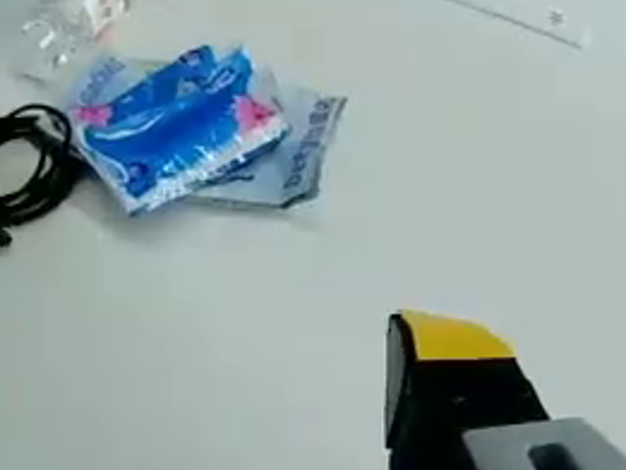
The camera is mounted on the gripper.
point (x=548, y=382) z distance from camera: 27 centimeters
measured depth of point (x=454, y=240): 32 centimeters
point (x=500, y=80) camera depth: 40 centimeters
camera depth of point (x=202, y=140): 33 centimeters
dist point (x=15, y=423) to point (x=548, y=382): 29 centimeters
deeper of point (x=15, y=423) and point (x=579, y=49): point (x=579, y=49)
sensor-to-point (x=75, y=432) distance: 24 centimeters
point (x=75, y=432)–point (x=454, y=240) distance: 24 centimeters
